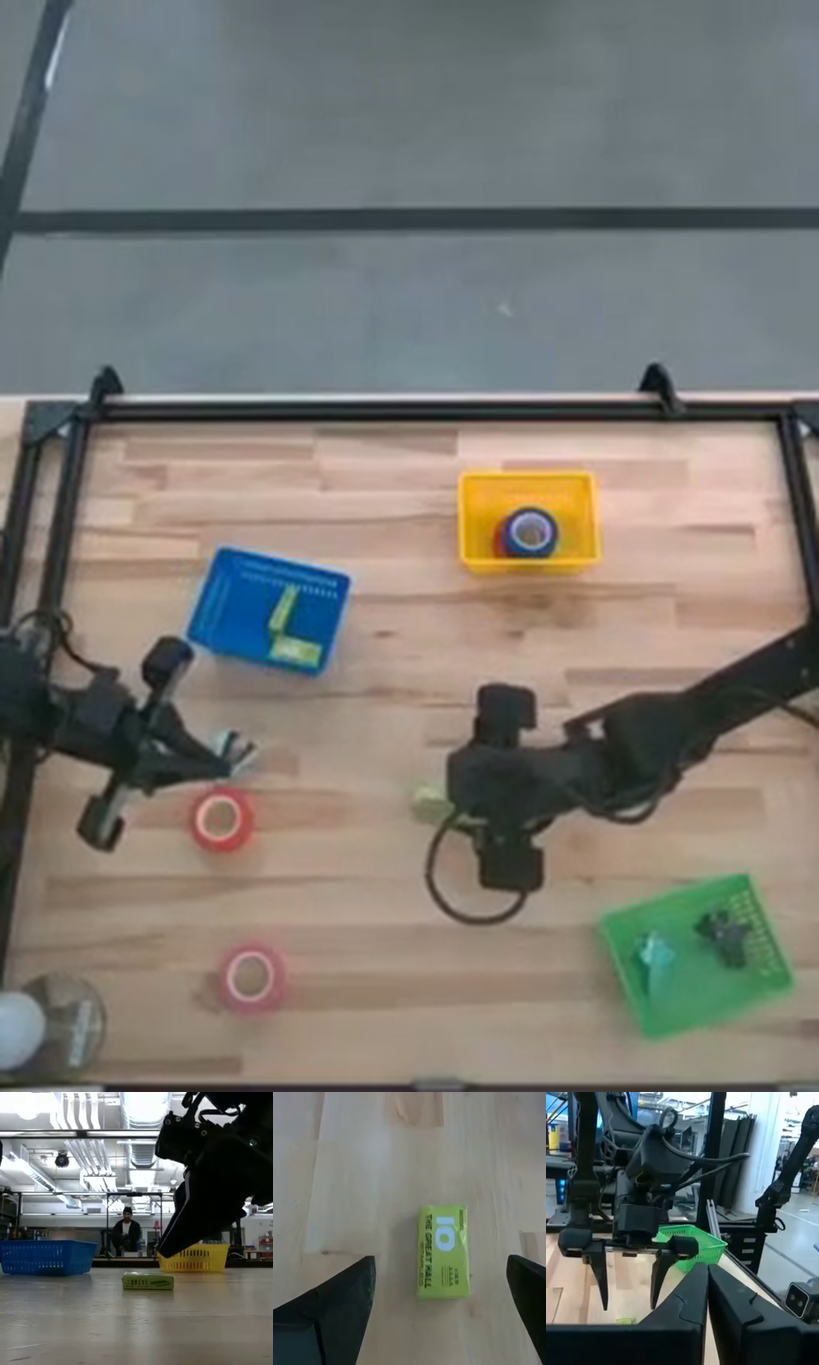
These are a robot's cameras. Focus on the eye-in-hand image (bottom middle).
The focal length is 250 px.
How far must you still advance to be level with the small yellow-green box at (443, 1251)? approximately 25 mm
